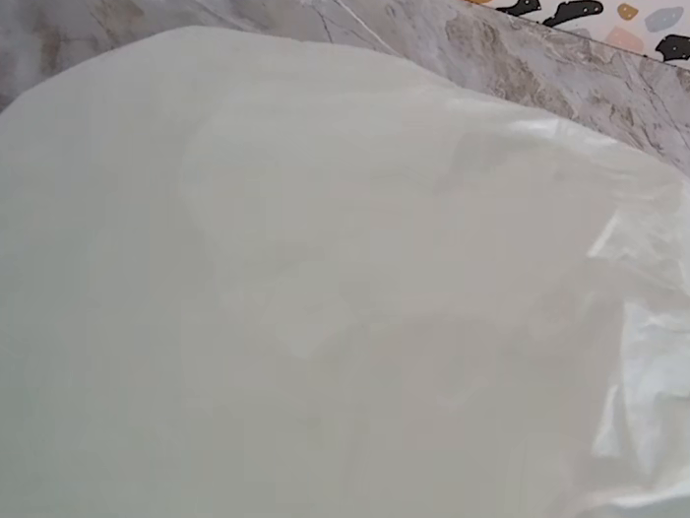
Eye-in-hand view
Answer this for the image: the point at x=15, y=74 closer to the camera than the point at x=503, y=9? (Y/N)
=> Y.
quick check: the point at x=97, y=20 or the point at x=585, y=120 closer to cam?
=> The point at x=97, y=20.
From this vantage point, how far off is the point at x=449, y=26?
=> About 0.512 metres.
need distance the point at x=97, y=20 to the point at x=503, y=9
=> About 0.330 metres.
